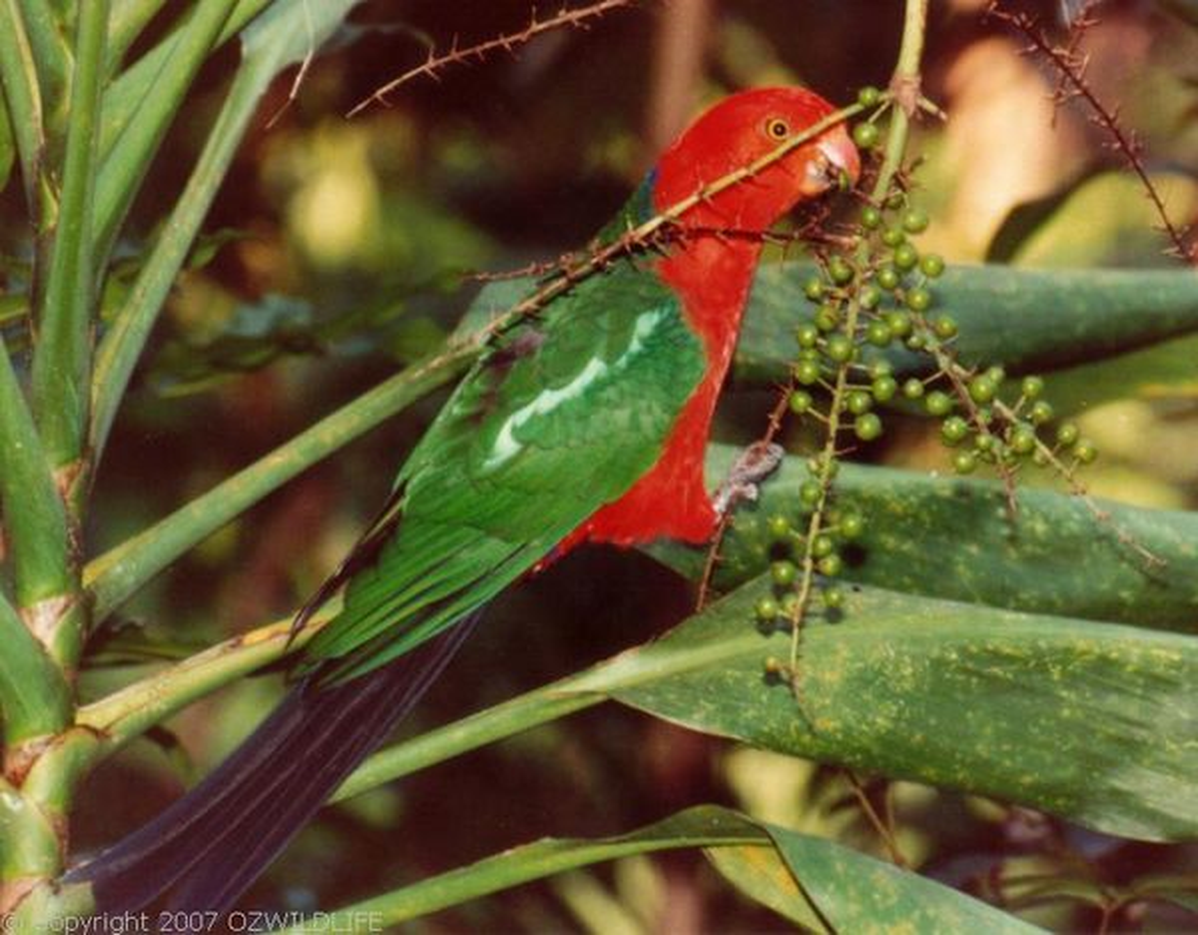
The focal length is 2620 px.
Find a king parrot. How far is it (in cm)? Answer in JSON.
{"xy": [510, 490], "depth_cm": 93.8}
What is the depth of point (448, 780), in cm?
134.8
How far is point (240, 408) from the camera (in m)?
1.40
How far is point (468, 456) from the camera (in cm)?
94.1
